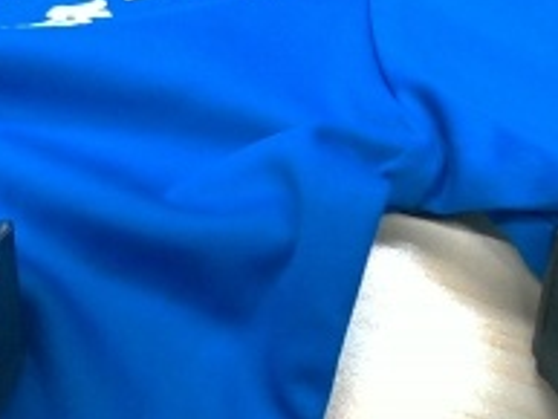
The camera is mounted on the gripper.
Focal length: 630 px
distance from camera to pixel (359, 163) (inches): 3.8
point-to-point distance pixel (250, 197)–pixel (305, 371) (inches): 1.0
distance from camera to pixel (391, 362) (inches): 4.1
pixel (466, 368) depth from viewpoint (inches): 4.1
far object pixel (128, 1) vs pixel (305, 371): pixel (128, 1)
pixel (481, 394) distance to camera (inches): 4.1
